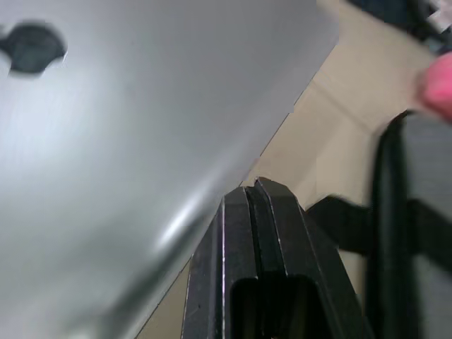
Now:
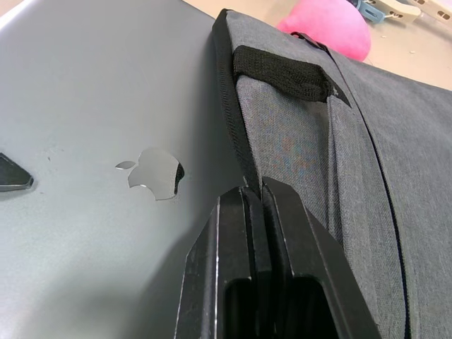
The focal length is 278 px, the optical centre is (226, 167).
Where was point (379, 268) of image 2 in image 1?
out of view
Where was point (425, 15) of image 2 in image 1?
out of view
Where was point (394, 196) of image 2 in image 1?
out of view
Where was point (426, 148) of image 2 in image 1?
out of view
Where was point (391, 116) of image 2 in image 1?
out of view
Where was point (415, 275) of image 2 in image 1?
out of view
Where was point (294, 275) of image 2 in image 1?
on the gripper
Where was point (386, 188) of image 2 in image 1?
out of view
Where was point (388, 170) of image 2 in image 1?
out of view
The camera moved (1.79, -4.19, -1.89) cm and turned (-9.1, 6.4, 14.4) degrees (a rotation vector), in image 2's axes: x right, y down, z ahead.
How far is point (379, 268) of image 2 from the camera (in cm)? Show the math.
Same point in image 1: out of view, so can't triangulate
Depth ≈ 9.5 cm
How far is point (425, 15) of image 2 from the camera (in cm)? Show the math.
Same point in image 1: out of view, so can't triangulate
Depth ≈ 41.2 cm
